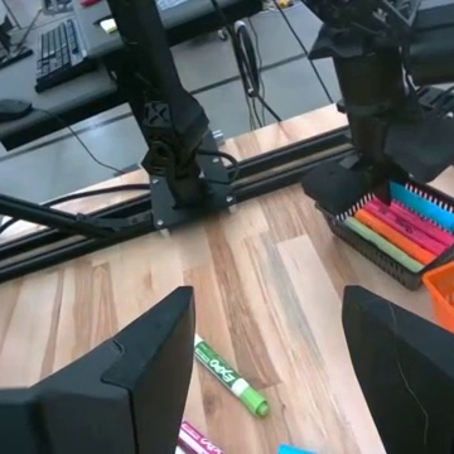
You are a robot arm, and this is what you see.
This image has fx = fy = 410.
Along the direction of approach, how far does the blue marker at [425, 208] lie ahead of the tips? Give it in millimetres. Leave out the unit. 367
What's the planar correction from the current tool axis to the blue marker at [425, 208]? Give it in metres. 0.221 right, 0.092 down
